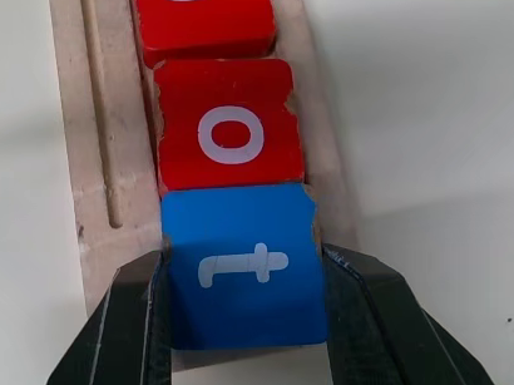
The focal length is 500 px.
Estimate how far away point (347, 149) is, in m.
0.125
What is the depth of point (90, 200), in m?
0.117
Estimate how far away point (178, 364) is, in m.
0.110
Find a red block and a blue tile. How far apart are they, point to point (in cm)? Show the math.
Red block: pixel (231, 134), depth ≈ 11.1 cm
Blue tile: pixel (258, 295), depth ≈ 9.4 cm
Gap in the image plane ≈ 3.4 cm
Depth gap = 11.1 - 9.4 = 1.7 cm
Straight-line distance = √(gap in the image plane² + depth gap²) = √(3.4² + 1.7²) = 3.8 cm
